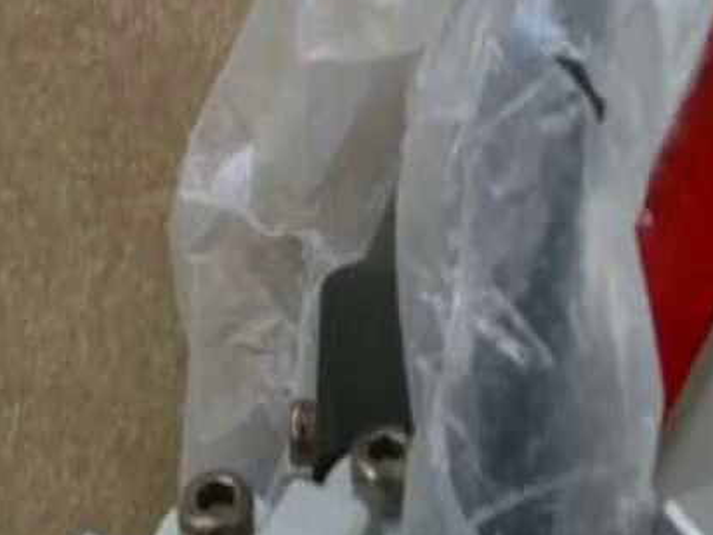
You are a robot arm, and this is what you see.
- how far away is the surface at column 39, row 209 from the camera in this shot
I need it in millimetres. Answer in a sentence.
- Measured from the camera, the surface at column 39, row 209 is 349 mm away.
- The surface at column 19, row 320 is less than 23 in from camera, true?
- Yes
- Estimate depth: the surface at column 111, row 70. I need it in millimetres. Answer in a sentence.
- The surface at column 111, row 70 appears at a camera distance of 381 mm.
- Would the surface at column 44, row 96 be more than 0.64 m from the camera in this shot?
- No
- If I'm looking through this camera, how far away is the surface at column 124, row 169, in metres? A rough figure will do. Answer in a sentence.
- Seen from the camera, the surface at column 124, row 169 lies at a depth of 0.37 m.
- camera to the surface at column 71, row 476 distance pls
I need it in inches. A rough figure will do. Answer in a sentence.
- The estimated depth of the surface at column 71, row 476 from the camera is 13 in.
